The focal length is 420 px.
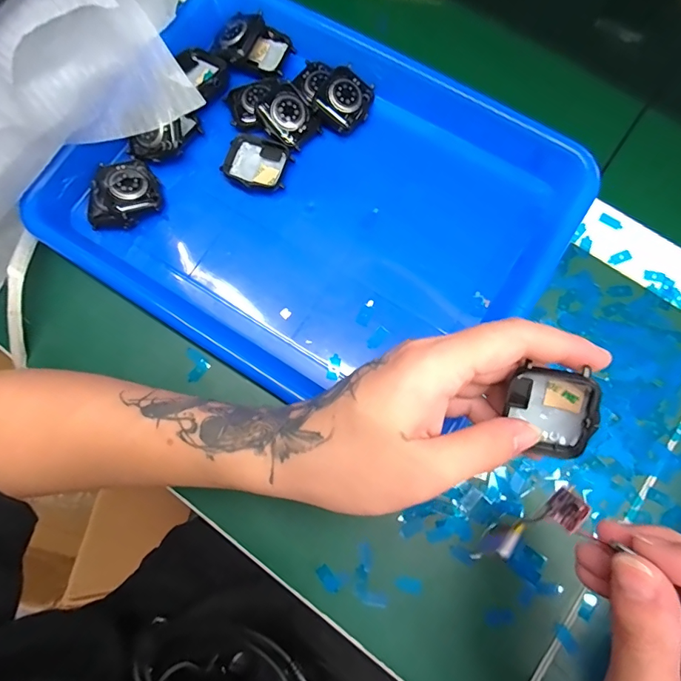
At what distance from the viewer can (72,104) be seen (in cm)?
28.1

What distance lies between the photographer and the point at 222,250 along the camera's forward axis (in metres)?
0.311

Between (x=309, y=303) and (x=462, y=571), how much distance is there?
0.200m

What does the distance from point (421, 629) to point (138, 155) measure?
1.234 ft

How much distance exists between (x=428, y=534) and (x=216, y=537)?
24.7 cm

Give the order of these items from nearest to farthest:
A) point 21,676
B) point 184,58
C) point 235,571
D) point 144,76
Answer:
point 21,676 → point 144,76 → point 184,58 → point 235,571

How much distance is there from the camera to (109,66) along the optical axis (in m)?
0.274

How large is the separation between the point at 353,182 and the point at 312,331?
0.117 meters

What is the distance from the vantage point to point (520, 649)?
0.829ft

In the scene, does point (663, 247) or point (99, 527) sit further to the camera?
point (99, 527)

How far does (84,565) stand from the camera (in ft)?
2.473

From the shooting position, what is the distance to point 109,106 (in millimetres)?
291

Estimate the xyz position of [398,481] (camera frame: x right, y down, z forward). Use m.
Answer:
(0.023, 0.057, 0.171)

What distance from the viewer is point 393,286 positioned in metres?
0.298

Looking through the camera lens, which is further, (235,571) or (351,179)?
(235,571)

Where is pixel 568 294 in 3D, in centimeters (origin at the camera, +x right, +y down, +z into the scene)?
(15.9, -3.2, 29.6)

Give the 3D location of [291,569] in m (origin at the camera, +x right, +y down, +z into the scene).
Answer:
(-0.031, 0.142, 0.261)

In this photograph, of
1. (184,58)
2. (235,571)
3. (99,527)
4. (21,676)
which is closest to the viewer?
(21,676)

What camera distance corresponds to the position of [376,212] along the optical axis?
0.310 metres

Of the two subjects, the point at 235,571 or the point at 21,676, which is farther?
the point at 235,571

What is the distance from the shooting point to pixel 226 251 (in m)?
0.310

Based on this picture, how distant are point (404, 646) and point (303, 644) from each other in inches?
4.46

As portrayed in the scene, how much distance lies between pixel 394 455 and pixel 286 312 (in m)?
0.155
